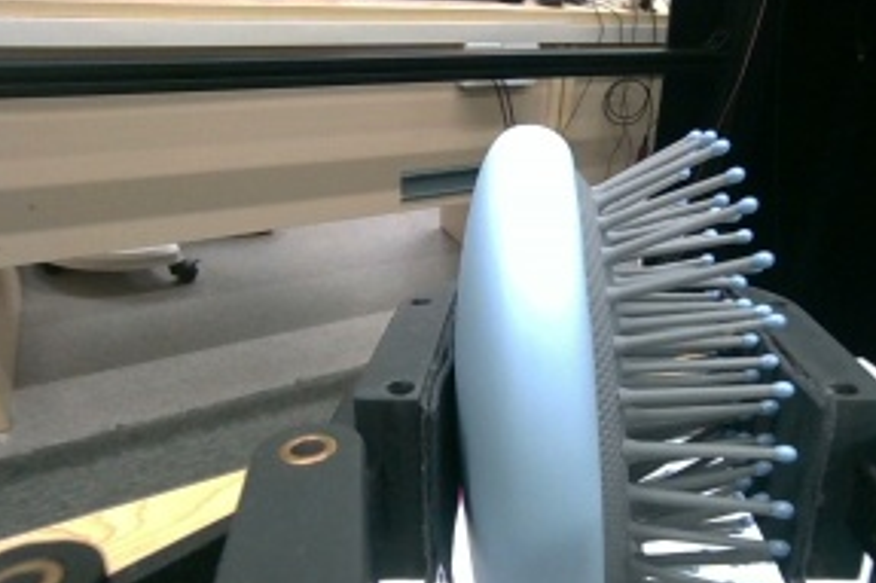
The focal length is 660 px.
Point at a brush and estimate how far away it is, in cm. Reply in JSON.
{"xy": [618, 554], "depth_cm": 7.3}
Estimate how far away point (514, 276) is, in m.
0.077
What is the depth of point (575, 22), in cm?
138.4
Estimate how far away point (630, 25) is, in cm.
144.8
